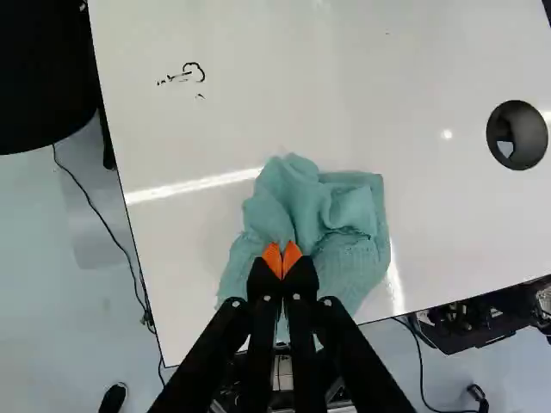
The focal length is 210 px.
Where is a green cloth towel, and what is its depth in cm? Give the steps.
Location: (330, 212)
Endpoints: (245, 226), (389, 262)
Size in pixels = sqrt((389 - 245)**2 + (262 - 226)**2) = 148 px
Physical size ~ 14.9 cm
Distance from the camera = focal length * physical size / size in pixels = 210 * 14.9 / 148 = 21.1 cm
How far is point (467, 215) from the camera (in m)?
0.254
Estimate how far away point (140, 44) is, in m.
0.247
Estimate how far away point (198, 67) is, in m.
0.249
